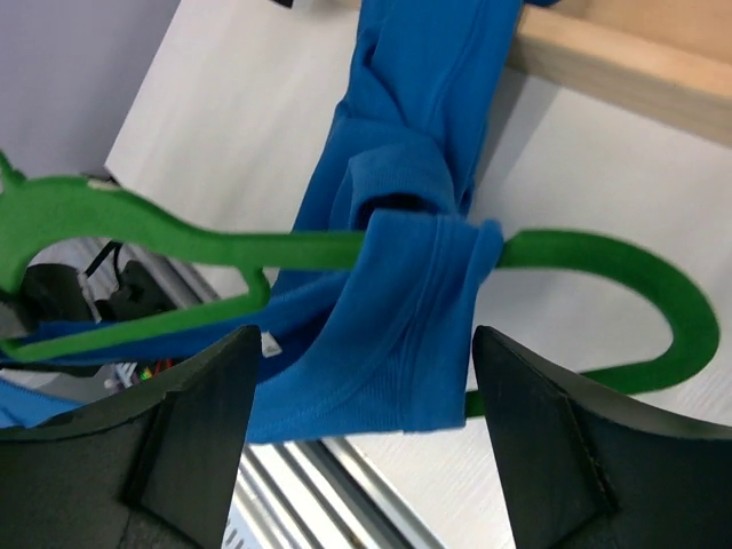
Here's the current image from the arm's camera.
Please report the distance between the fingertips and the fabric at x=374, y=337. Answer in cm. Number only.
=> 0.4
